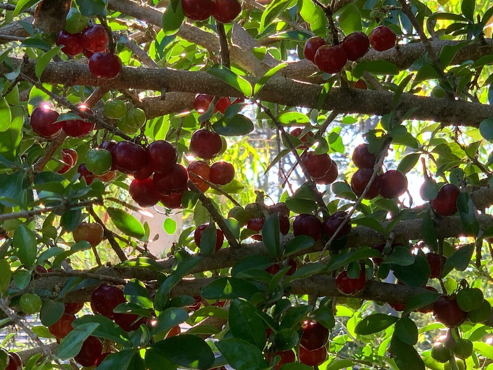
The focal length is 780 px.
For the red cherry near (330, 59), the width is 2.0 cm.
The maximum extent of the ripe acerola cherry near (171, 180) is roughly 2.2 cm.
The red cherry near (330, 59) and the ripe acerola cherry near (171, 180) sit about 12.5 cm from each other.
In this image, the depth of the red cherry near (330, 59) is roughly 48.9 cm.
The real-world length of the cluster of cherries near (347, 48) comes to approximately 5.9 cm.
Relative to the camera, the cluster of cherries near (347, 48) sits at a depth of 49.4 cm.
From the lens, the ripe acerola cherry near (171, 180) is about 49.0 cm away.
